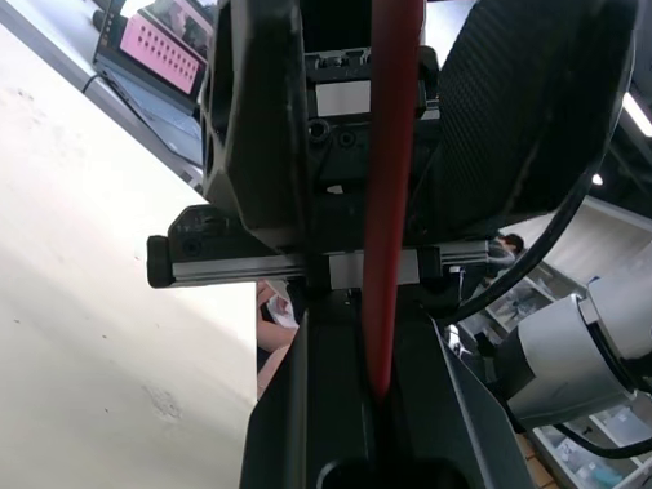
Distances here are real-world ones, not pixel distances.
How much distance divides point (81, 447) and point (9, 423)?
0.096 feet

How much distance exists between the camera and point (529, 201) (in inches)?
2.71

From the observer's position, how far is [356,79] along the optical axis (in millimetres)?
122

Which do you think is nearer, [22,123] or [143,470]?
[143,470]

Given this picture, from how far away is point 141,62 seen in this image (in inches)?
35.37

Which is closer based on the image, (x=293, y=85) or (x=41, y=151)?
(x=293, y=85)

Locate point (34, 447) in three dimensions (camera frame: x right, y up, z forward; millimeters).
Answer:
(-109, -76, 186)

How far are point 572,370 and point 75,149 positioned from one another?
39.1 centimetres

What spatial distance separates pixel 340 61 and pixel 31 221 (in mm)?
244

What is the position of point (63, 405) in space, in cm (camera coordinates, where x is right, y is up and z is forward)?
(-11.1, -6.8, 21.1)

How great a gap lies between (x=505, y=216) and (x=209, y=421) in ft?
0.806

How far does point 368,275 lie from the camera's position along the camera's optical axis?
0.059 m

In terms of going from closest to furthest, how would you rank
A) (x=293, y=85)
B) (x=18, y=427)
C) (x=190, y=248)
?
(x=293, y=85) → (x=190, y=248) → (x=18, y=427)

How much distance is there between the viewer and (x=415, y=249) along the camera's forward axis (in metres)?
0.111

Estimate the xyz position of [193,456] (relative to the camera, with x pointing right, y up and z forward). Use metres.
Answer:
(-0.066, -0.104, 0.247)

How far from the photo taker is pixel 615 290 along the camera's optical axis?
268mm

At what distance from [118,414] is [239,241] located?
159mm

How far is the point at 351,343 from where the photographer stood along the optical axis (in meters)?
0.068

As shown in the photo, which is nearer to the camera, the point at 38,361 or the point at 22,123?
the point at 38,361

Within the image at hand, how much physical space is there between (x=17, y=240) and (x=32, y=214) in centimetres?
3.4

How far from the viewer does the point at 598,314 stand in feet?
0.881

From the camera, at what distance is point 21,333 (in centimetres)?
22.4

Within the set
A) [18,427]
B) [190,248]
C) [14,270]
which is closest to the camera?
[190,248]
